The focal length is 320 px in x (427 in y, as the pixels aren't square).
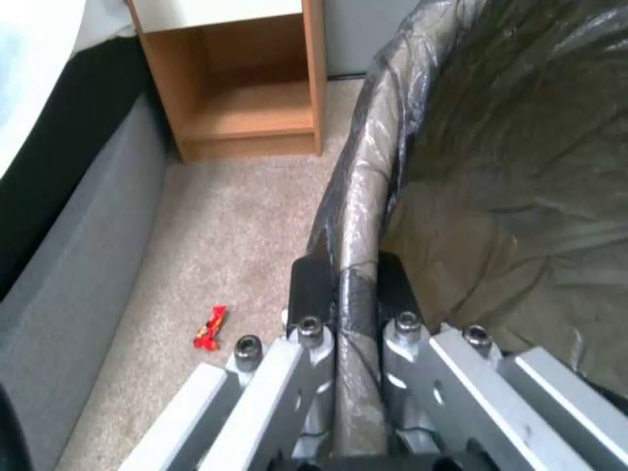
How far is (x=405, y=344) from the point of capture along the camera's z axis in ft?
0.312

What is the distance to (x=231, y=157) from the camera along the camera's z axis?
37.04 inches

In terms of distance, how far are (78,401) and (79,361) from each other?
0.051m

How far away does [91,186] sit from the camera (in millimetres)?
611

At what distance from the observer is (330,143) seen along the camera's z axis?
0.924 meters

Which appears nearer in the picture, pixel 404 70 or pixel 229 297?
pixel 404 70

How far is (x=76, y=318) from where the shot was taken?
21.23 inches

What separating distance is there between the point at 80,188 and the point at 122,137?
0.157m

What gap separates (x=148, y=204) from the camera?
80.6cm

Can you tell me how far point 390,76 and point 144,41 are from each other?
0.831 metres

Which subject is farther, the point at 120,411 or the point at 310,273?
the point at 120,411

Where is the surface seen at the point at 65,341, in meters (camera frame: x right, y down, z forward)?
(-0.399, 0.126, 0.513)

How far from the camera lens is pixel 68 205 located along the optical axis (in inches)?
22.49

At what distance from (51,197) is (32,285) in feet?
0.411

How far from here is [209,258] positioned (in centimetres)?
74.2

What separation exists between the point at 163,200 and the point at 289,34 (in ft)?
1.838

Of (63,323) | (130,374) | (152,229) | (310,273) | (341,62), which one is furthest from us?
(341,62)

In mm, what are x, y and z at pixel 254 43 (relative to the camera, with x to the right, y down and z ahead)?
(-191, -485, 1058)

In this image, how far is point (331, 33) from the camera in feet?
3.343

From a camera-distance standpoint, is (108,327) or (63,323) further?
(108,327)

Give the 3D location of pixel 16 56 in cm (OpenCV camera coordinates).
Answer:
(-33.9, -15.7, 36.5)

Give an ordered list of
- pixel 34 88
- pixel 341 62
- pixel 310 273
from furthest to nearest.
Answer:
pixel 341 62
pixel 34 88
pixel 310 273

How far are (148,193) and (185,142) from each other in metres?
0.173
